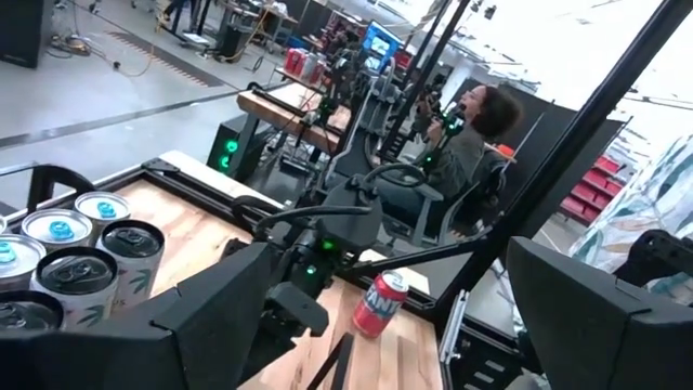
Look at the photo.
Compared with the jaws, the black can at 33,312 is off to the left.
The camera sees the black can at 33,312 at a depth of 23.8 cm.
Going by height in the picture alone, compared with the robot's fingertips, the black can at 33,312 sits lower.
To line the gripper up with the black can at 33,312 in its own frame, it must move 10.0 cm down.
